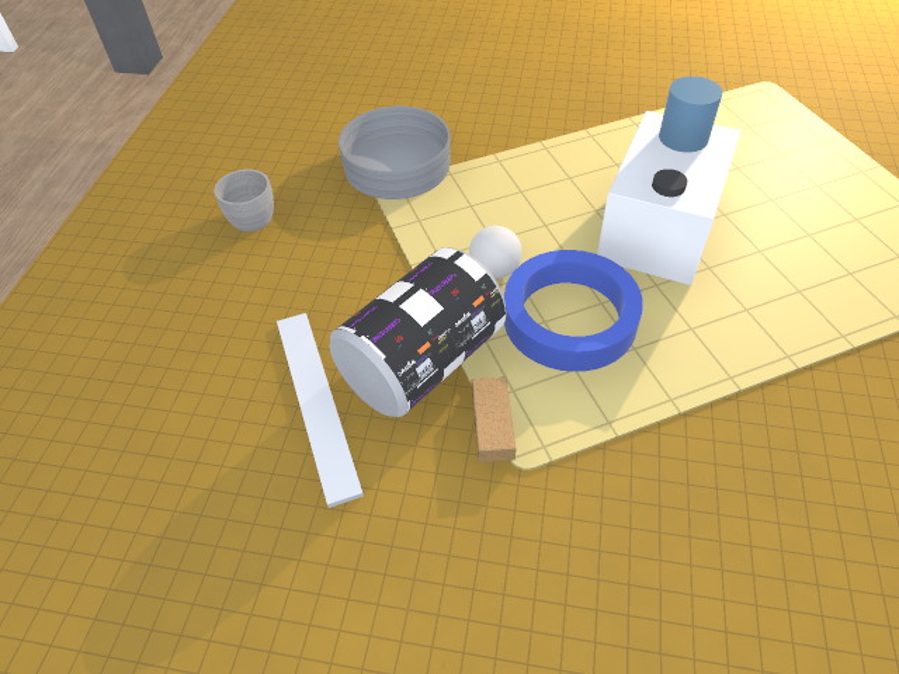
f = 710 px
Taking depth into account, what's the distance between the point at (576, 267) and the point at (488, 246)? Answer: 0.073 m
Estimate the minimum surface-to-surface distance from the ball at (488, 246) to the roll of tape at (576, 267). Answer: 0.004 m
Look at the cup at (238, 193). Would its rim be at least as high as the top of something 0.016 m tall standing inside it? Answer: Yes
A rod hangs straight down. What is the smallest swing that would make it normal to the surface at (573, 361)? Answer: 90°
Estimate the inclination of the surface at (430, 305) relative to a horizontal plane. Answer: 19°
